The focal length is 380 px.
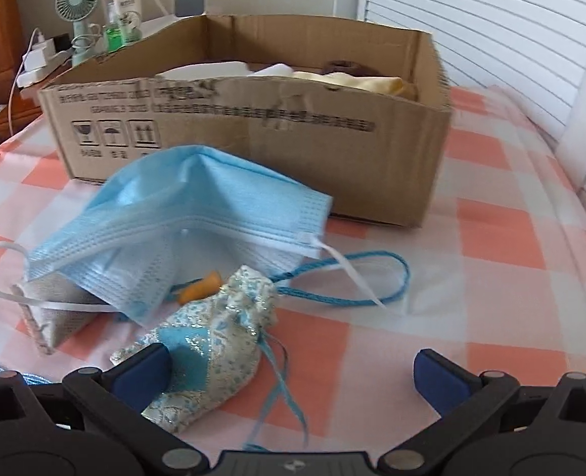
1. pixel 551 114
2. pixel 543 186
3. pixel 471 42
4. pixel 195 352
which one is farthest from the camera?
pixel 471 42

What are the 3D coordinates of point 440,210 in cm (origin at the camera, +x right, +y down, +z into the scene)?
(9.2, -1.8, 22.3)

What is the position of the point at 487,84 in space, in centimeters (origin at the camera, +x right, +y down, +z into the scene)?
(27.8, -22.5, 46.0)

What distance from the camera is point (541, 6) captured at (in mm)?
314

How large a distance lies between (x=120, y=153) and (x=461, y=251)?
213 millimetres

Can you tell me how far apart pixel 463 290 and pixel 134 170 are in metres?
0.173

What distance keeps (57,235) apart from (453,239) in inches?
8.02

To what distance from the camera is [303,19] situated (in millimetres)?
355

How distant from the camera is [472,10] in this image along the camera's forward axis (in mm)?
448

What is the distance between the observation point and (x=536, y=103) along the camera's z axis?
37.2 cm

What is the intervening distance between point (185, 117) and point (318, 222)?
3.66 inches

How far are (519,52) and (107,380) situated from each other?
0.530m

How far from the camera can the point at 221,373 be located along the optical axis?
0.426 ft

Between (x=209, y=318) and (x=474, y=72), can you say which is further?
(x=474, y=72)

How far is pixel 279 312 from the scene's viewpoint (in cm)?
17.0

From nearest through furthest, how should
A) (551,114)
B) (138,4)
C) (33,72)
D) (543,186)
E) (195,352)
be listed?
(195,352) < (543,186) < (551,114) < (138,4) < (33,72)

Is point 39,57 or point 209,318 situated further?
point 39,57

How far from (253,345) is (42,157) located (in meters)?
0.270

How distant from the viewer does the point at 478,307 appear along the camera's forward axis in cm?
16.9

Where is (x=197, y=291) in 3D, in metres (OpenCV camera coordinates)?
(-0.042, 0.023, 0.163)

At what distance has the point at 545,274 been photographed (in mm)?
184

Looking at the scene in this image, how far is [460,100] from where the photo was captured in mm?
363

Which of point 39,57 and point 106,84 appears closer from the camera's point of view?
point 106,84
